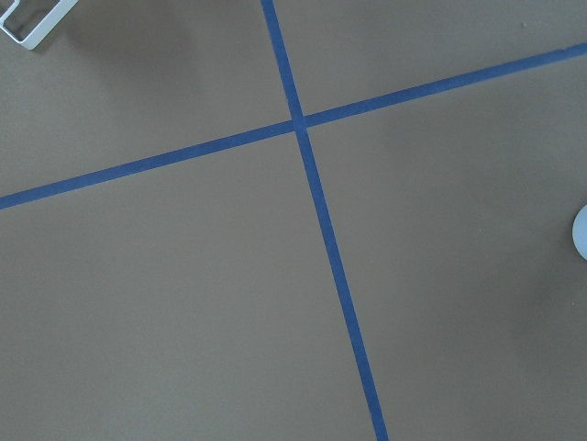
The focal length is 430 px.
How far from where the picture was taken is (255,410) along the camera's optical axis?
362 millimetres

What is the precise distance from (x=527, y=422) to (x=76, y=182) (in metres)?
0.43

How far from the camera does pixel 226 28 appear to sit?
357mm

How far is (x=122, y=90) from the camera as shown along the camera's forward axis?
357 mm

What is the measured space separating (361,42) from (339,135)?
8.0 cm

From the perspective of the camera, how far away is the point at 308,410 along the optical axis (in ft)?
1.19

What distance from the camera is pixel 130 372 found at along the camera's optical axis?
1.182ft

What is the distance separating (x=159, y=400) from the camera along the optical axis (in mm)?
361

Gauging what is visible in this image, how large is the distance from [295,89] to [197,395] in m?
0.27

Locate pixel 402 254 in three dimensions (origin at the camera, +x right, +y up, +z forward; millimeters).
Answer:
(91, -26, 361)

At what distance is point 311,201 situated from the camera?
1.180 feet

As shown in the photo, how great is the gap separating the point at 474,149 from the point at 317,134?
133 mm

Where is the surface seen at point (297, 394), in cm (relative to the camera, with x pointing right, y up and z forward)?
(0.3, -14.5, 36.2)

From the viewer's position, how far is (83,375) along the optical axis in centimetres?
36.0

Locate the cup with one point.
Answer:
[580, 234]
